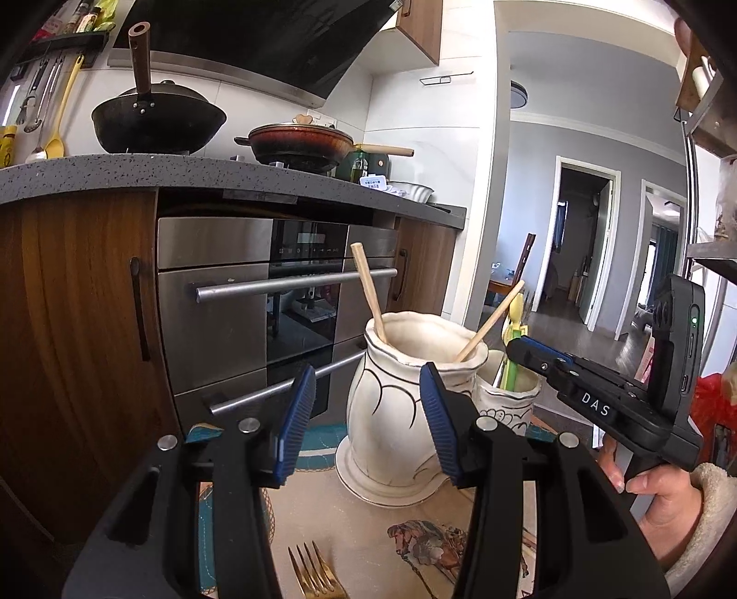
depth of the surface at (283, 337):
56 cm.
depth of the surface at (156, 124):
36 cm.
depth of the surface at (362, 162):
103 cm.
